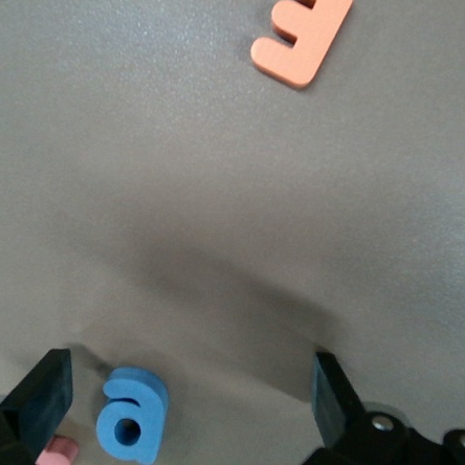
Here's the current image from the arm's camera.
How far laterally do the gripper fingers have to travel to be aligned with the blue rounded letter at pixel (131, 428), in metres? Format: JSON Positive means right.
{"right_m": -0.022}
